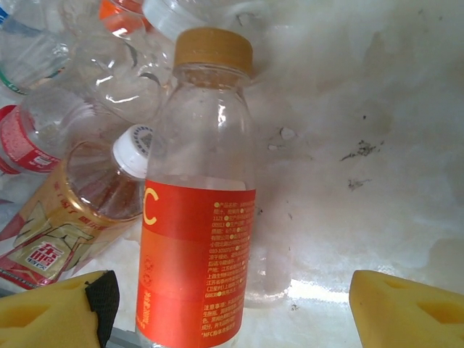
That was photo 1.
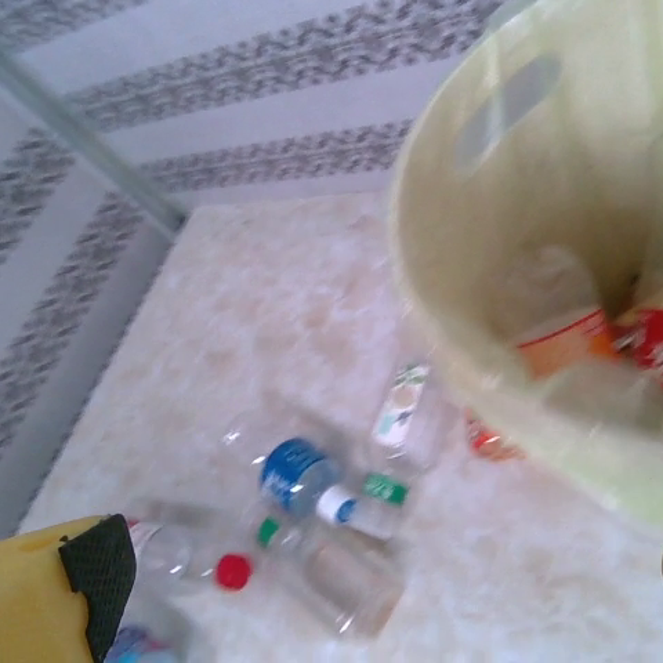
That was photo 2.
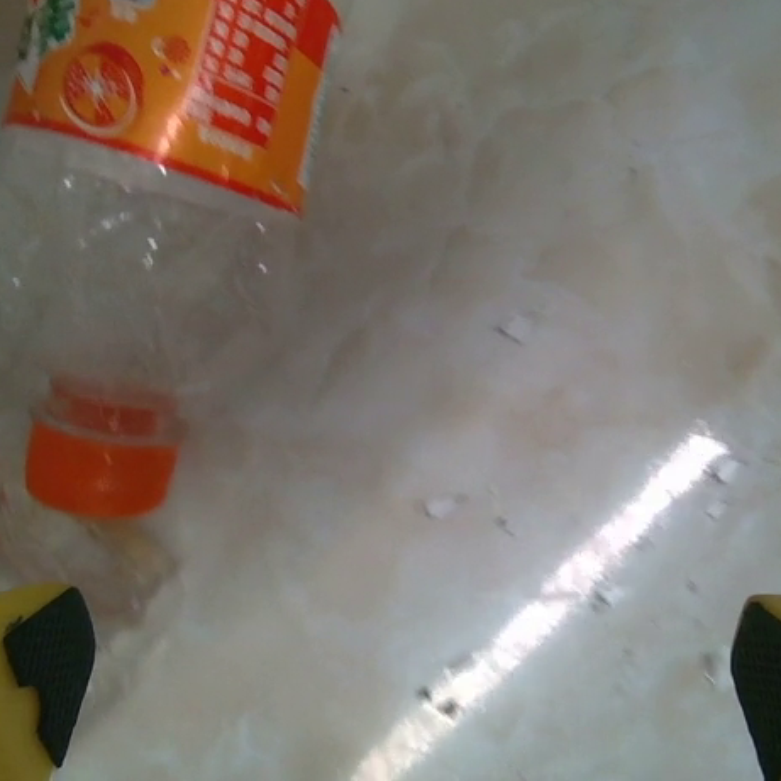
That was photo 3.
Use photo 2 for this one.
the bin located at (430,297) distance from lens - 22.3 cm.
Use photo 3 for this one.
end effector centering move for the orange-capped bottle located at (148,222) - Left by 4.7 cm and up by 4.6 cm.
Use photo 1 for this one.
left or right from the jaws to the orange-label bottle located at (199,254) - Left.
